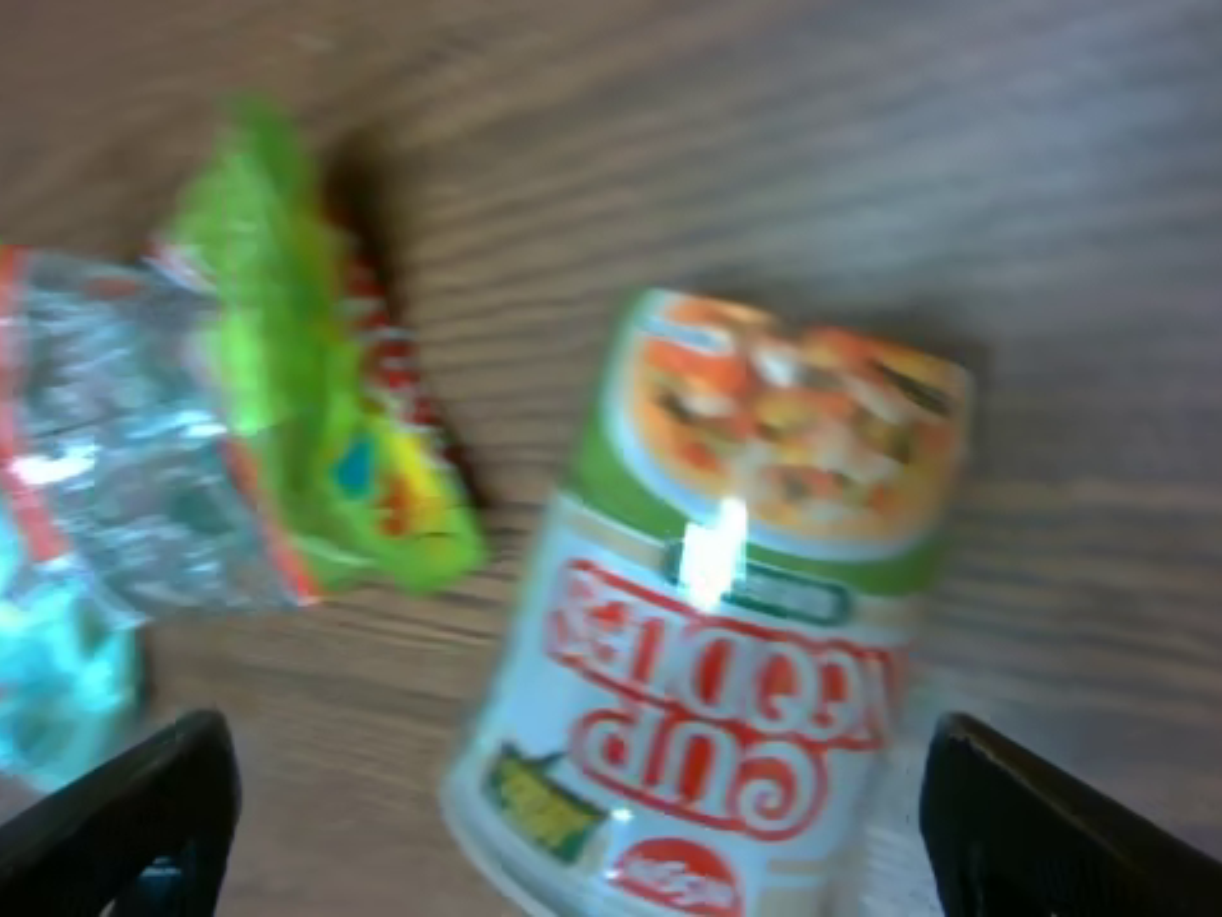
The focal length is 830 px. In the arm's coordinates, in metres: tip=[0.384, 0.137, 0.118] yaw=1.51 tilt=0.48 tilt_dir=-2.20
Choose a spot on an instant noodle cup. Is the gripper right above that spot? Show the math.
Instant noodle cup: pixel (665, 767)
Spot straight below the gripper: (685, 627)
Offset right in the image ≈ -0.002 m
Offset up in the image ≈ -0.023 m
Image right, in the arm's axes = (cos(yaw), sin(yaw)) = (cos(1.51), sin(1.51)) = (0.061, 0.998)
Image up, in the arm's axes = (-sin(yaw), cos(yaw)) = (-0.998, 0.061)
Move = offset right · image right + offset up · image up = -0.002 · (0.061, 0.998) + (-0.023) · (-0.998, 0.061) = (0.023, -0.003) m
New position = tip + move = (0.384, 0.137) + (0.023, -0.003) = (0.407, 0.134) m
Length of the move = √(0.023² + (-0.003)²) = 0.023 m
Lined up (within 0.02 m)? 0.023 ≥ 0.02, so no
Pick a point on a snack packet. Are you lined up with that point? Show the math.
Snack packet: pixel (337, 406)
Spot straight below the gripper: (685, 627)
Offset right in the image ≈ -0.114 m
Offset up in the image ≈ 0.024 m
Image right, in the arm's axes = (cos(yaw), sin(yaw)) = (cos(1.51), sin(1.51)) = (0.061, 0.998)
Image up, in the arm's axes = (-sin(yaw), cos(yaw)) = (-0.998, 0.061)
Move = offset right · image right + offset up · image up = -0.114 · (0.061, 0.998) + 0.024 · (-0.998, 0.061) = (-0.031, -0.112) m
New position = tip + move = (0.384, 0.137) + (-0.031, -0.112) = (0.353, 0.025) m
Length of the move = √((-0.031)² + (-0.112)²) = 0.116 m
Lined up (within 0.02 m)? 0.116 ≥ 0.02, so no
